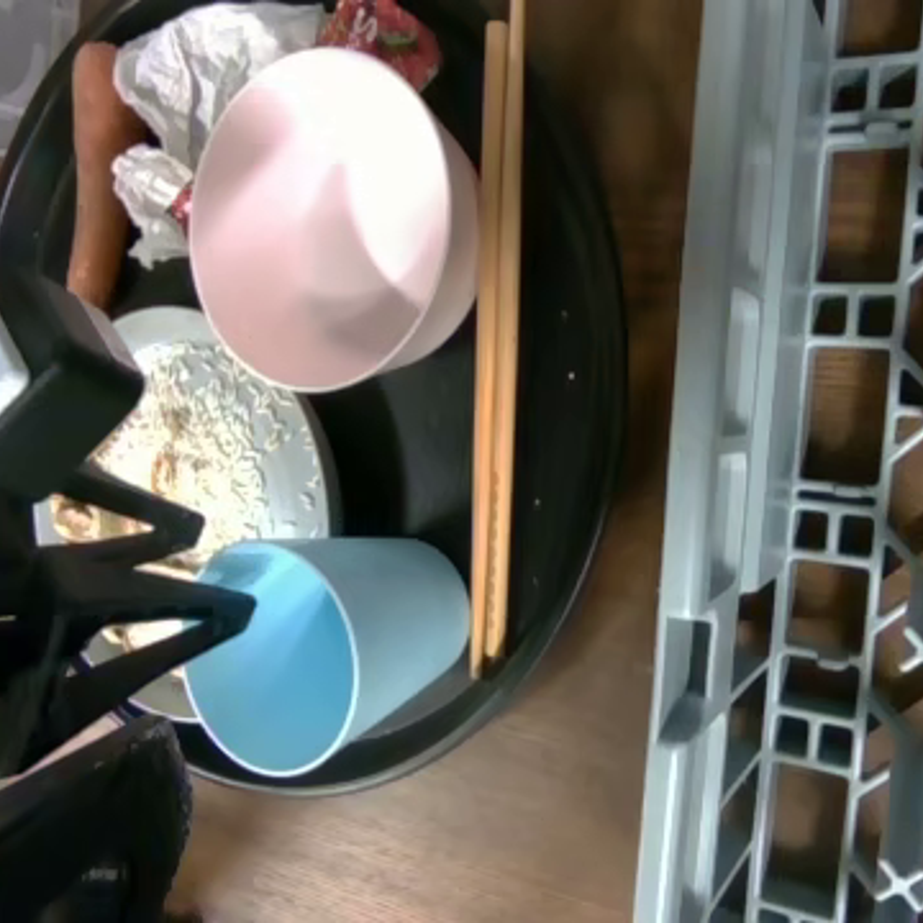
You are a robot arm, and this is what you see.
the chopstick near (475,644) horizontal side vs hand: left
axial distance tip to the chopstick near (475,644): 19.4 cm
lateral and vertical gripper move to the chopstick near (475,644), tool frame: left 4.0 cm, down 13.0 cm
